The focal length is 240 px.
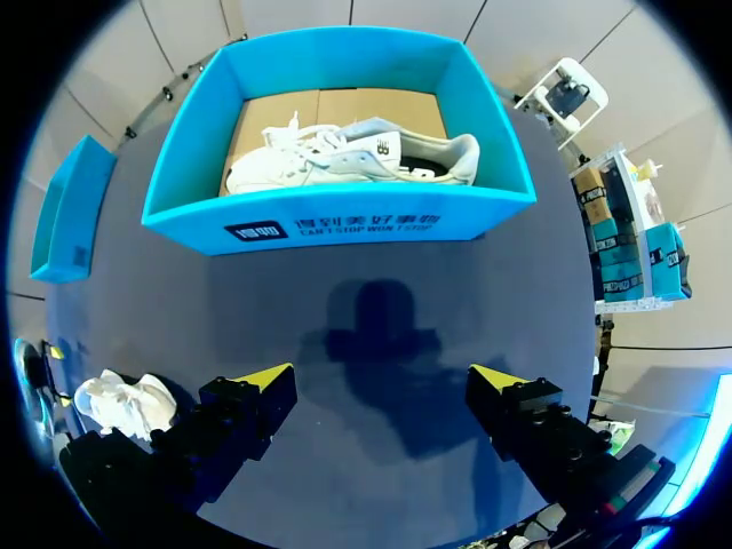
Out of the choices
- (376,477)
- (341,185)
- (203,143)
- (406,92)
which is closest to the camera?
(341,185)

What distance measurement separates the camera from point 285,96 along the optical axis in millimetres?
302

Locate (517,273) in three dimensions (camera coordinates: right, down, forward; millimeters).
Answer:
(207, -11, 329)

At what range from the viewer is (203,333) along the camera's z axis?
0.838 feet

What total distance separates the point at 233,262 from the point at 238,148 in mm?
184

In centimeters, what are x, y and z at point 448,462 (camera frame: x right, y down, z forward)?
(10.1, 27.6, 28.0)

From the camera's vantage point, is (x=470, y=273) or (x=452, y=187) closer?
(x=452, y=187)

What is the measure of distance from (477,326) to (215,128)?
0.471 metres

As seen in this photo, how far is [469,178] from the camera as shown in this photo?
0.216 metres

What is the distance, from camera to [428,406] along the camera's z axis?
0.287 meters

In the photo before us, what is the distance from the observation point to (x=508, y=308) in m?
0.320

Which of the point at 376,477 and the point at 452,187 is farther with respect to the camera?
the point at 376,477

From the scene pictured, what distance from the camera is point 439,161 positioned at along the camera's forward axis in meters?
0.261

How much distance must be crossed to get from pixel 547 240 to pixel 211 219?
47.3 cm

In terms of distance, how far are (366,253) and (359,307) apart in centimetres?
6.7

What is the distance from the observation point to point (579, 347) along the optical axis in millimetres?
338

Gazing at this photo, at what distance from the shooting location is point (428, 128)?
331 millimetres

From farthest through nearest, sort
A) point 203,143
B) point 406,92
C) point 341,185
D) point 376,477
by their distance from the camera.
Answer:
point 406,92
point 376,477
point 203,143
point 341,185

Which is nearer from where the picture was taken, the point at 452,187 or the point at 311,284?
the point at 452,187

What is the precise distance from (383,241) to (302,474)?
35.1 cm

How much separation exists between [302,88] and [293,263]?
31.3cm

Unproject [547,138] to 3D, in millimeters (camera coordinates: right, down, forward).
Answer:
(389, -336, 395)

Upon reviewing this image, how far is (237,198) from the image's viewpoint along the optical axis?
147 mm
